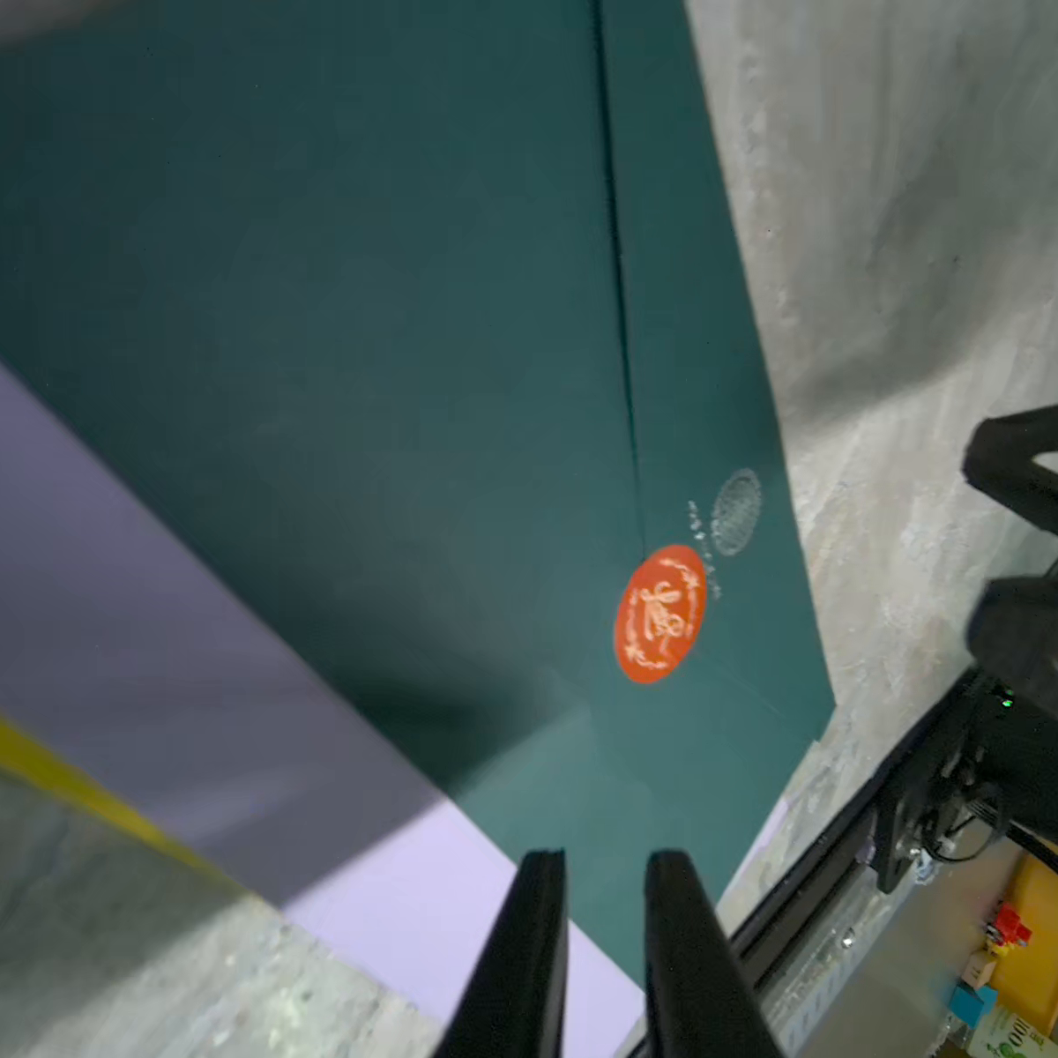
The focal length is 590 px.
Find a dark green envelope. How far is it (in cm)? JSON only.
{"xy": [344, 248], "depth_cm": 7.9}
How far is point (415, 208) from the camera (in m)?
0.083
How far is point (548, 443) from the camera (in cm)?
10.8
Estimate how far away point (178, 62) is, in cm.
6.4
